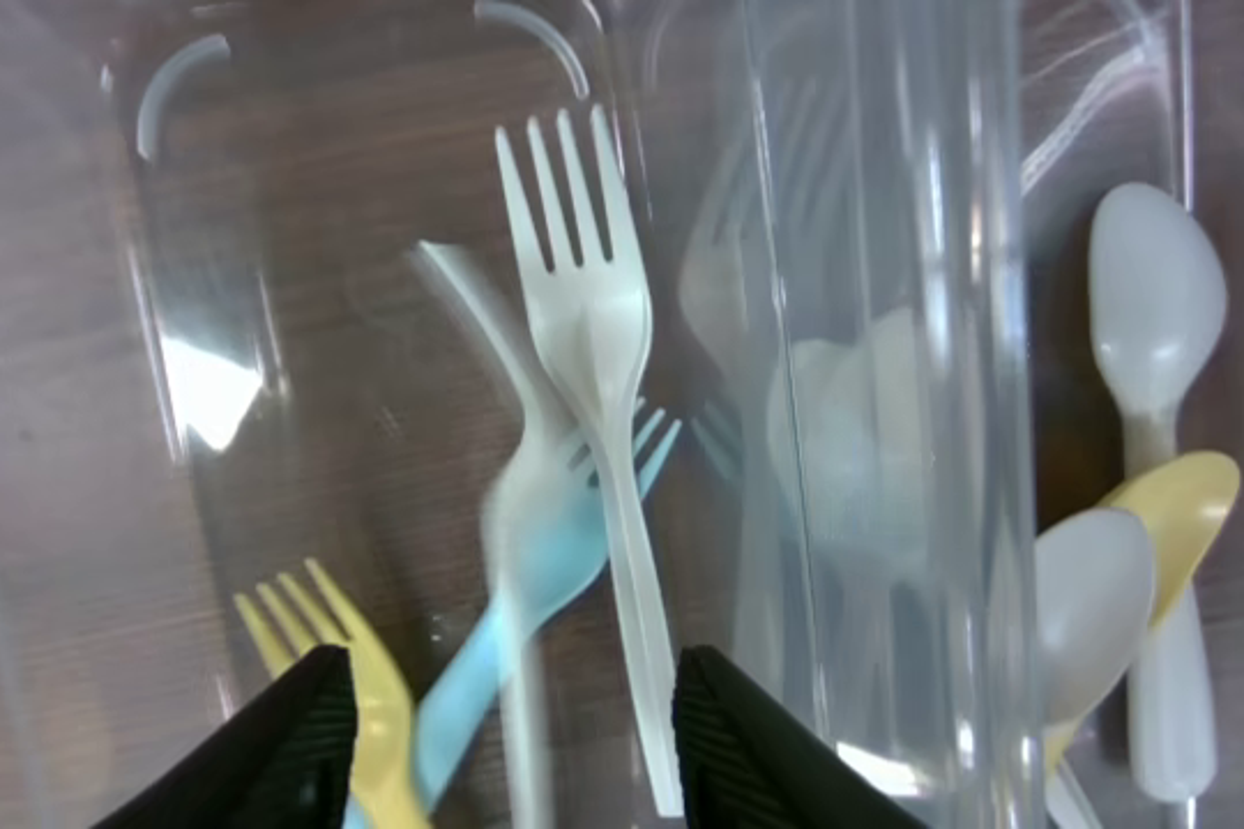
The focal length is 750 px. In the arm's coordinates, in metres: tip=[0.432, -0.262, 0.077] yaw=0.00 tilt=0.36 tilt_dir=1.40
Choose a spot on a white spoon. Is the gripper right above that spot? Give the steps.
White spoon: at (1157, 288)
Where the gripper would land: (494, 523)
Offset right in the picture ~ 0.155 m
Offset up in the picture ~ 0.058 m
Picture right, in the arm's axes = (cos(yaw), sin(yaw)) = (cos(0.00), sin(0.00)) = (1.000, 0.000)
Picture up, in the arm's axes = (-sin(yaw), cos(yaw)) = (0.000, 1.000)
Move = offset right * picture right + offset up * picture up = 0.155 * (1.000, 0.000) + 0.058 * (0.000, 1.000) = (0.155, 0.058) m
New position = tip + move = (0.432, -0.262) + (0.155, 0.058) = (0.587, -0.204) m
Length of the move = sqrt(0.155**2 + 0.058**2) = 0.165 m
Lined up (within 0.02 m)? 0.165 >= 0.02, so no
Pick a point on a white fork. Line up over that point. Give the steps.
White fork: at (590, 312)
Where the gripper would land: (494, 523)
Offset right in the picture ~ 0.021 m
Offset up in the picture ~ 0.050 m
Picture right, in the arm's axes = (cos(yaw), sin(yaw)) = (cos(0.00), sin(0.00)) = (1.000, 0.000)
Picture up, in the arm's axes = (-sin(yaw), cos(yaw)) = (0.000, 1.000)
Move = offset right * picture right + offset up * picture up = 0.021 * (1.000, 0.000) + 0.050 * (0.000, 1.000) = (0.021, 0.050) m
New position = tip + move = (0.432, -0.262) + (0.021, 0.050) = (0.453, -0.212) m
Length of the move = sqrt(0.021**2 + 0.050**2) = 0.054 m
Already lined up (within 0.02 m)? 0.054 >= 0.02, so no
